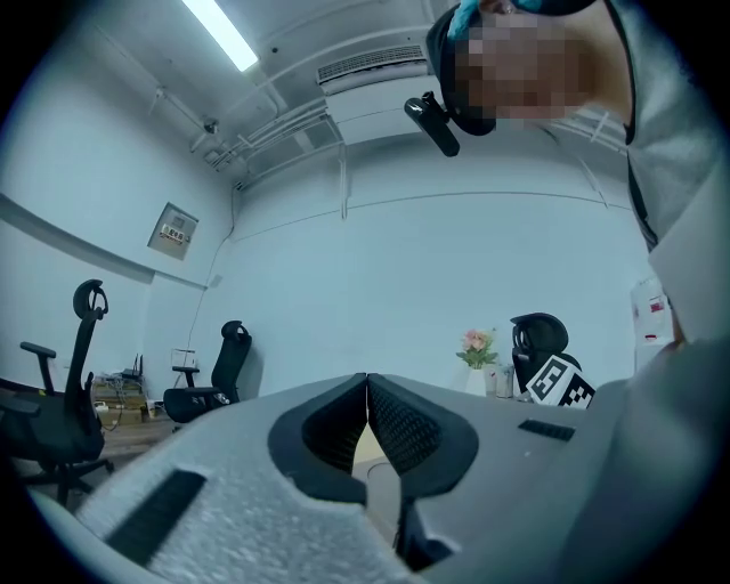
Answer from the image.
Input: How far do you reckon the spot at pixel <211, 308> is from the spot at pixel <431, 226>? Measure in centimeters. Use a full sentence.
Output: The real-world distance between the spot at pixel <211, 308> and the spot at pixel <431, 226> is approximately 260 centimetres.
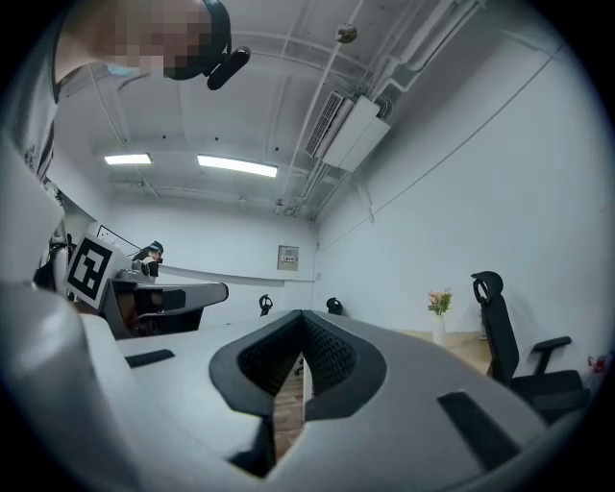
Input: How far do you reckon the spot at pixel <209, 262> is from the spot at pixel <389, 229>? Measure in centimeters. Use a full sentence.
Output: The real-world distance between the spot at pixel <209, 262> and the spot at pixel <389, 229> is approximately 322 centimetres.
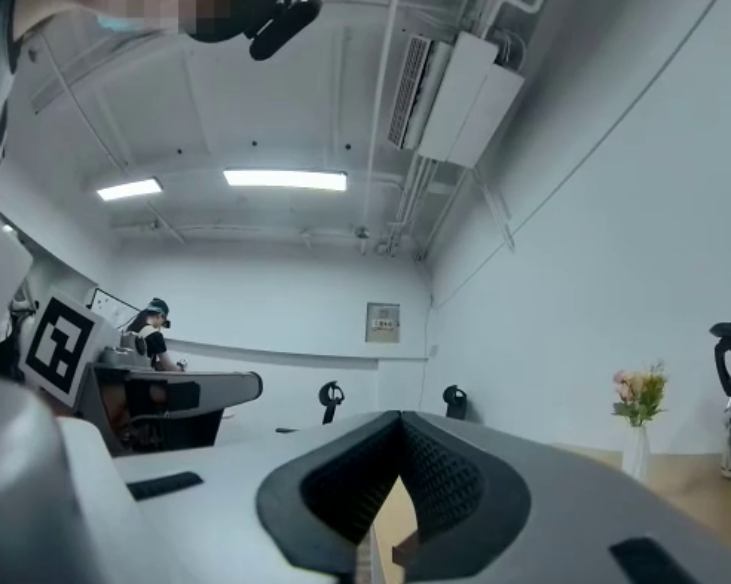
Input: How far do you reckon the spot at pixel <327, 198> is from the spot at pixel <266, 344>? Measure in centimeters. Use a full sentence.
Output: The real-world distance between the spot at pixel <327, 198> and the spot at pixel <266, 344> is approximately 208 centimetres.
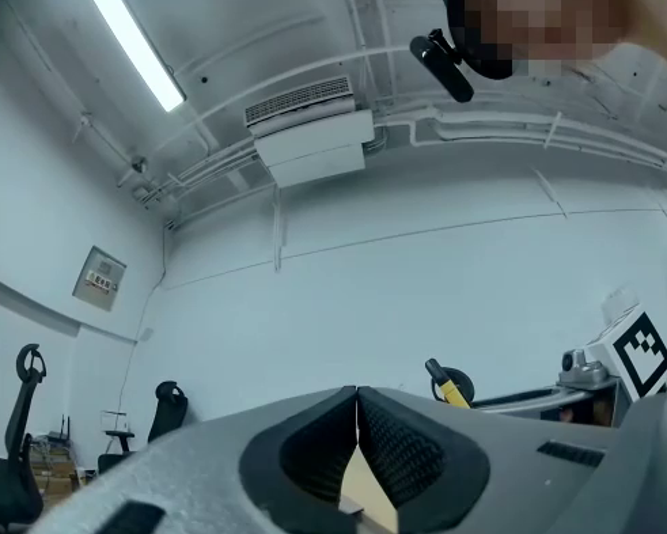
Input: How far do you reckon the spot at pixel <459, 413> is from the spot at pixel <218, 311>? Measure in centimeters. Use a full sentence.
Output: The real-world distance between the spot at pixel <459, 413> and the spot at pixel <218, 311> is approximately 203 centimetres.
